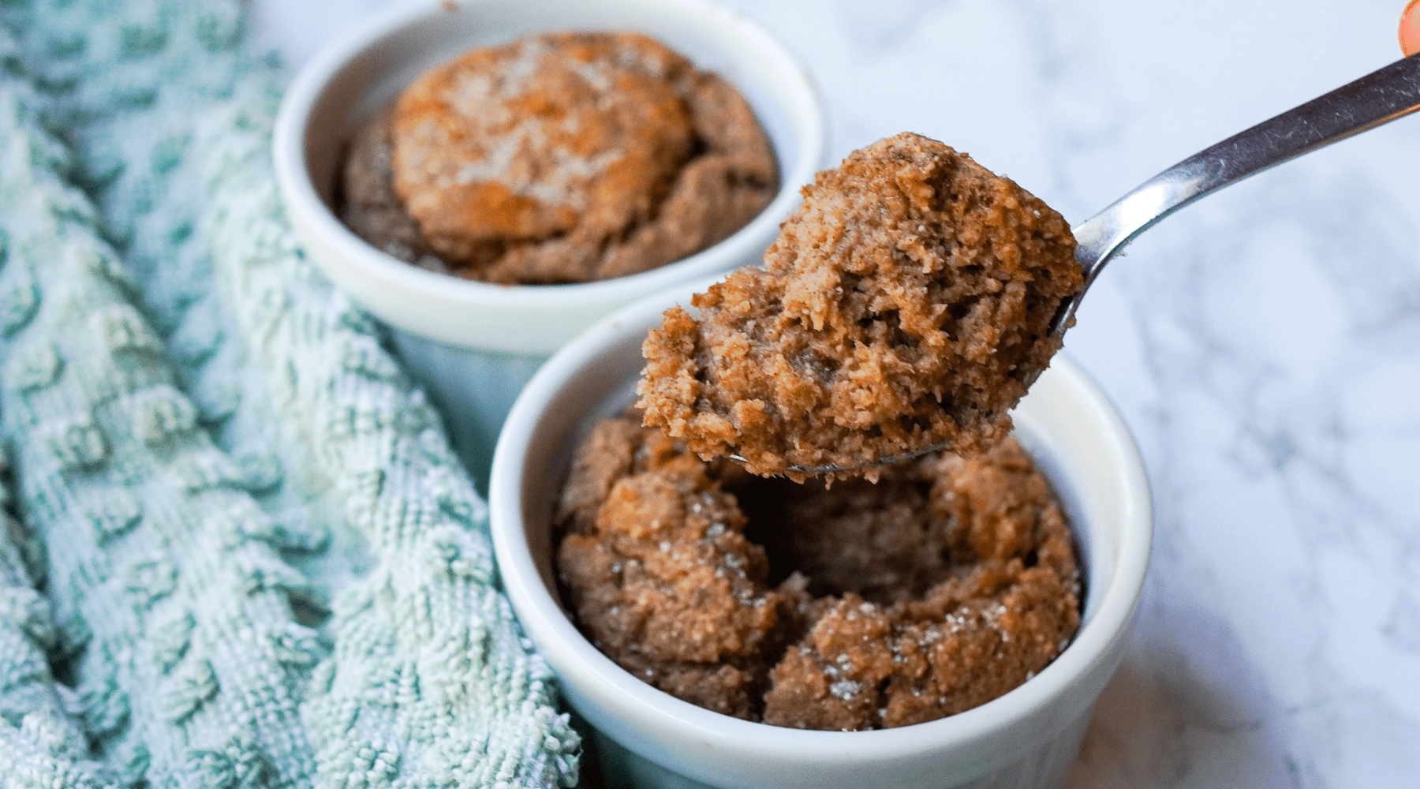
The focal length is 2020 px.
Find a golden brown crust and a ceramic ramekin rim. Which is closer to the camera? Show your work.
Golden brown crust: pixel (818, 581), depth ≈ 30.7 cm
Ceramic ramekin rim: pixel (763, 734), depth ≈ 26.6 cm
Depths: 26.6 < 30.7
Answer: ceramic ramekin rim
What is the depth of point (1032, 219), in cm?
26.5
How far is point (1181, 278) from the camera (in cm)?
38.5
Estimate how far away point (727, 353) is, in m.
0.268
